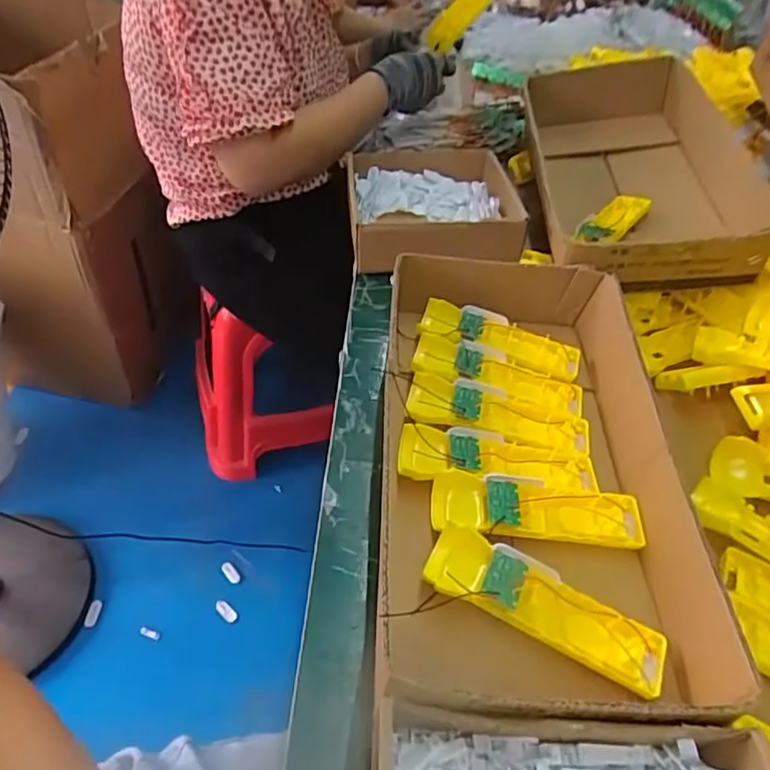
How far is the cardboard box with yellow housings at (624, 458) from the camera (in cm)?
50.4
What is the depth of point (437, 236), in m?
0.76
